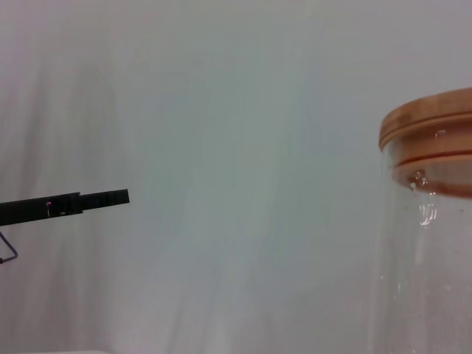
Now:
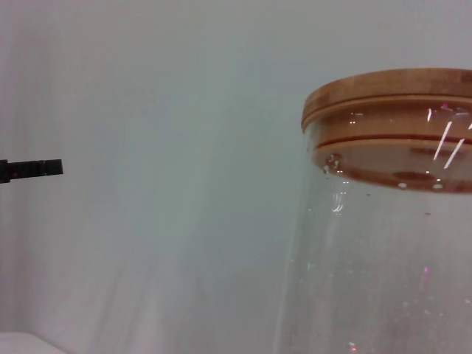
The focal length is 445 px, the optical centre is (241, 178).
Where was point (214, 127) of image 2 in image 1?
[287, 149]
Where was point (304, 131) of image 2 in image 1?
[382, 150]
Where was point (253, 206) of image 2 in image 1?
[330, 224]
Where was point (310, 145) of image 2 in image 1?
[391, 163]
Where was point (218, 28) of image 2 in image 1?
[286, 55]
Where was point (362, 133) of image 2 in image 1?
[448, 149]
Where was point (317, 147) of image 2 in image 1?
[399, 165]
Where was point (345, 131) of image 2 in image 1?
[430, 148]
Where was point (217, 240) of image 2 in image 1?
[296, 258]
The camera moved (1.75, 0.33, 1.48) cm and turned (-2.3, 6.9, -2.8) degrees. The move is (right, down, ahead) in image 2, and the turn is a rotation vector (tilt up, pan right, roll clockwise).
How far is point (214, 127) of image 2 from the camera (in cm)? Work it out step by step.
Match in image 1: (287, 149)
Lens distortion: small
Without the rotation = (287, 149) rotated by (2.3, -6.9, 2.8) degrees = (235, 132)
Parallax in x = 235 - 214 = 21 px
Pixels from centre = 235 - 241 = -6 px
Depth = (focal length × move right - pixels from centre × move ahead) / parallax = (445 × 1.75 - (-6) × 1.48) / 21 = (778.75 - (-8.88)) / 21 = 787.63 / 21 = 37.5 cm
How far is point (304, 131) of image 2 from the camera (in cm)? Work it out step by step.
Match in image 1: (382, 150)
Lens distortion: small
Without the rotation = (382, 150) rotated by (2.3, -6.9, 2.8) degrees = (327, 139)
Parallax in x = 327 - 304 = 23 px
Pixels from centre = 327 - 241 = 86 px
Depth = (focal length × move right - pixels from centre × move ahead) / parallax = (445 × 1.75 - 86 × 1.48) / 23 = (778.75 - 127.28) / 23 = 651.47 / 23 = 28.3 cm
